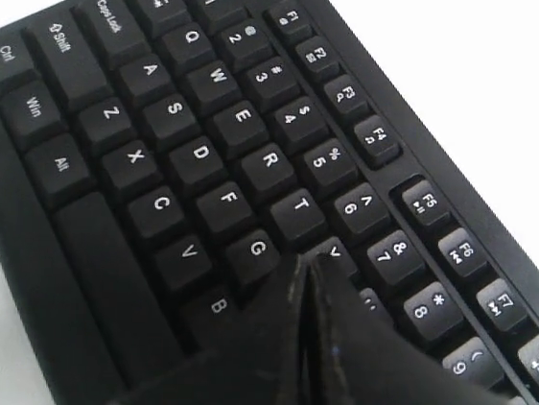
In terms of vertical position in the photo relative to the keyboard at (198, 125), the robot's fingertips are further down.
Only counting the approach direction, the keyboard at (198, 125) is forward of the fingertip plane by 6cm.
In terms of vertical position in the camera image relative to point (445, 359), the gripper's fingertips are further up.
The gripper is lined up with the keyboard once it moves 4cm to the left and 3cm up.
